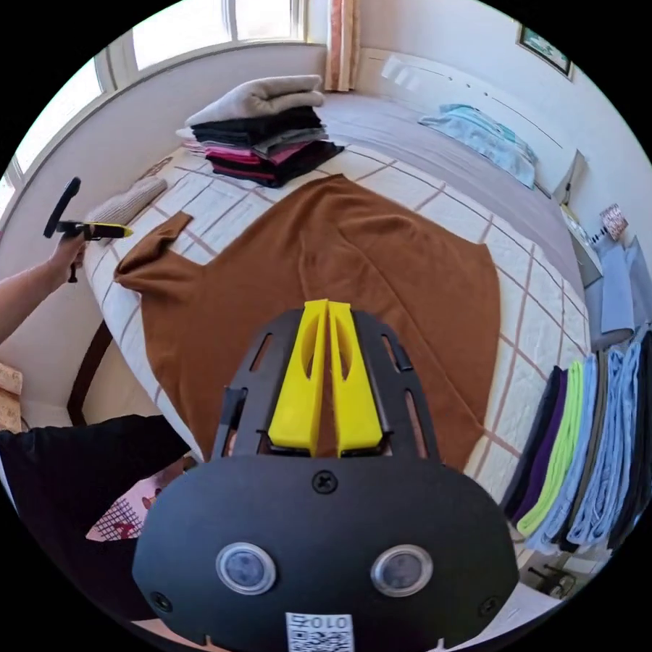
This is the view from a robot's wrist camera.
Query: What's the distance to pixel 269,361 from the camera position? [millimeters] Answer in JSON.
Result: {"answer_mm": 83}
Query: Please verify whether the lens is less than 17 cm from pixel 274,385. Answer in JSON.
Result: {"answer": true}
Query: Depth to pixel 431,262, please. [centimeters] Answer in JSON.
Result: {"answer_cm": 34.2}
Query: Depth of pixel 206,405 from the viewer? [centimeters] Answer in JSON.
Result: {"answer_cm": 25.5}
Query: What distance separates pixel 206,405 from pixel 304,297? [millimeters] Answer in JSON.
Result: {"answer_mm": 222}
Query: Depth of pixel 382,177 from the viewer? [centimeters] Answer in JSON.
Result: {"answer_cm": 45.2}
